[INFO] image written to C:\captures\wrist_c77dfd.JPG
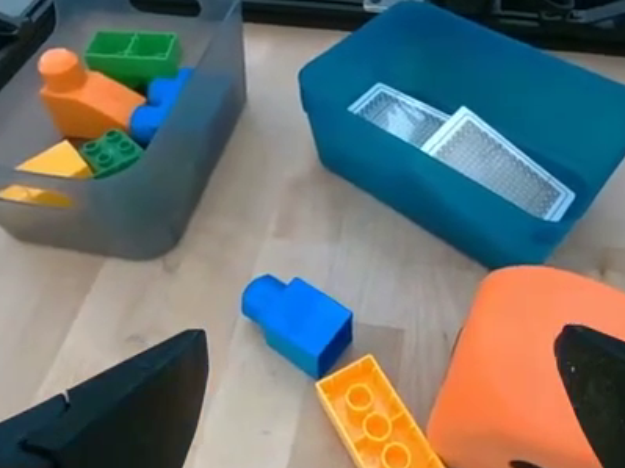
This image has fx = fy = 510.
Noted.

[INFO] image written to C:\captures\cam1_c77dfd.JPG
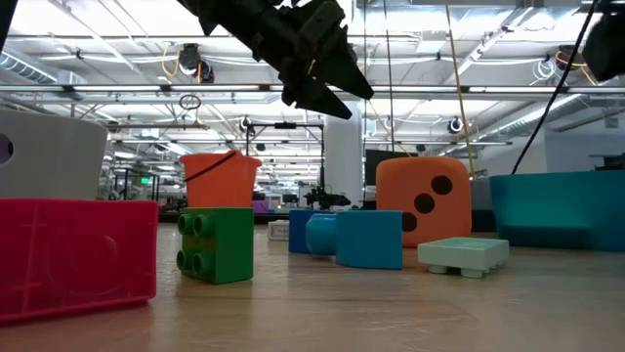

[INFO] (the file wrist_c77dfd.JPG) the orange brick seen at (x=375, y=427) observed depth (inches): 9.5
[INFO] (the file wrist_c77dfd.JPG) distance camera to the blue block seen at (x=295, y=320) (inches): 10.1
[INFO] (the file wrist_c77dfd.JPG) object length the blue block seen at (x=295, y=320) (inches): 2.4
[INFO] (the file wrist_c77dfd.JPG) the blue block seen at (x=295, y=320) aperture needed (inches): 1.5
